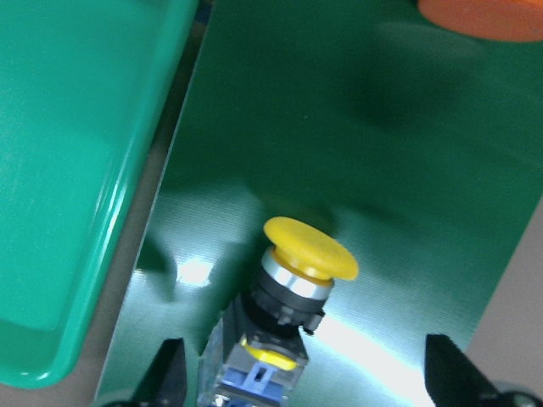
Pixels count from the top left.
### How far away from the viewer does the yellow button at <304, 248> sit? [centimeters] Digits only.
14.1

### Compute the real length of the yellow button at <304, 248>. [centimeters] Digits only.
3.8

